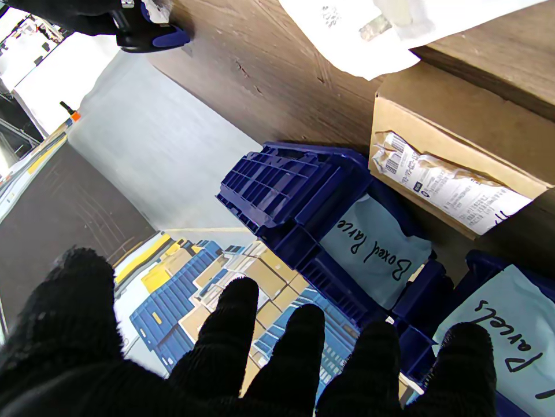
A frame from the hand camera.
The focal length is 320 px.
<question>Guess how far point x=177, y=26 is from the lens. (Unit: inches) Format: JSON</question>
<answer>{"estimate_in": 18.9}</answer>
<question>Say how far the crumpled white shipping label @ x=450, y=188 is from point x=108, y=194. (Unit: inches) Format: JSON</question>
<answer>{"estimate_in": 33.3}</answer>
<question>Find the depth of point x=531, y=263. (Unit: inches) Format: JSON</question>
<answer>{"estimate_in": 10.5}</answer>
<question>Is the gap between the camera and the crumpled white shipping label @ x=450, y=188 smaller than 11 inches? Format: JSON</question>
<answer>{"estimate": true}</answer>
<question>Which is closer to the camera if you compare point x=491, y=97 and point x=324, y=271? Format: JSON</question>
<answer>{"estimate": "point x=491, y=97"}</answer>
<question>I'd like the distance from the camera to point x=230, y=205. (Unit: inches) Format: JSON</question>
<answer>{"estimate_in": 18.6}</answer>
